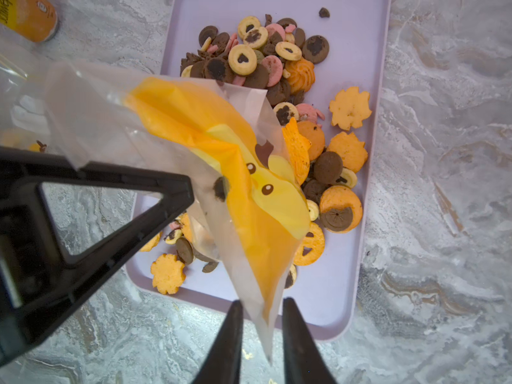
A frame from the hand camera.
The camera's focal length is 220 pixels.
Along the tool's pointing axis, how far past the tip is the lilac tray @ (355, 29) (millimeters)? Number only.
236
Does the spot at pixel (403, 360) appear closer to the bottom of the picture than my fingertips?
yes
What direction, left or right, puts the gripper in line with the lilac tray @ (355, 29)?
right
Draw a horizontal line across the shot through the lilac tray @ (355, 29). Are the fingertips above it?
no
